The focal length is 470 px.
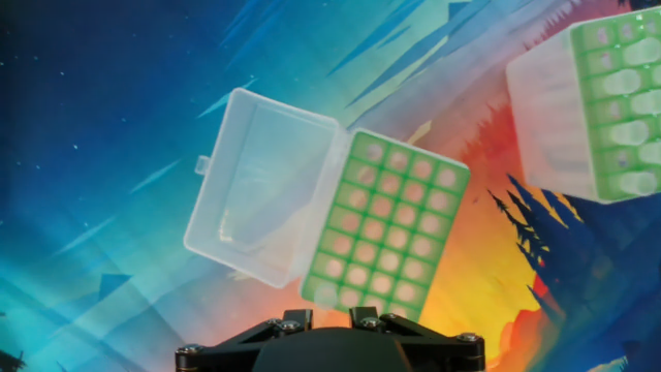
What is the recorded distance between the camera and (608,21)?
0.32m

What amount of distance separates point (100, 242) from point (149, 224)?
49 mm

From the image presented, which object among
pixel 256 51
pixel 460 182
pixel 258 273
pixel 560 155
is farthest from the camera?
pixel 256 51

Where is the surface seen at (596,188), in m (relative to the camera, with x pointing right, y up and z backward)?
(0.186, 0.003, -0.332)

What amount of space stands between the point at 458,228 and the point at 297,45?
234mm

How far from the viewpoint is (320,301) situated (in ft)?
1.04

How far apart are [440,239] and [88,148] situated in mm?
336

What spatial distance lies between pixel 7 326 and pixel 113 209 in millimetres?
152

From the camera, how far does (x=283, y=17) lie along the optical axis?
0.44 metres

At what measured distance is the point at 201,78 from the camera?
0.44 m

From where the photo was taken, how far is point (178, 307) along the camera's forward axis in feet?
1.49

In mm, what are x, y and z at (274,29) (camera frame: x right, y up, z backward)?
(-57, 153, -439)

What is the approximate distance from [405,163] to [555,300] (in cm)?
26.1

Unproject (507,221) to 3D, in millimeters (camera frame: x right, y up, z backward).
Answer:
(170, -28, -460)

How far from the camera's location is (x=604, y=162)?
325 mm

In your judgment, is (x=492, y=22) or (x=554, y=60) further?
(x=492, y=22)

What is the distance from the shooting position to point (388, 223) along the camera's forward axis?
0.32 metres

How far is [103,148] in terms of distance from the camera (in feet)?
1.45

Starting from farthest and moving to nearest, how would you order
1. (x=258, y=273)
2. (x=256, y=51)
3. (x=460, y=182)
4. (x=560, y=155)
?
(x=256, y=51) > (x=560, y=155) > (x=258, y=273) > (x=460, y=182)

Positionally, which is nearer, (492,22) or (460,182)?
(460,182)

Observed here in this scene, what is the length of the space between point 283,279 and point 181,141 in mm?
191

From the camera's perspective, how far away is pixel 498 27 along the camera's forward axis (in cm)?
44.5

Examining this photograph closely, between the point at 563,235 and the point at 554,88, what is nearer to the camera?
the point at 554,88
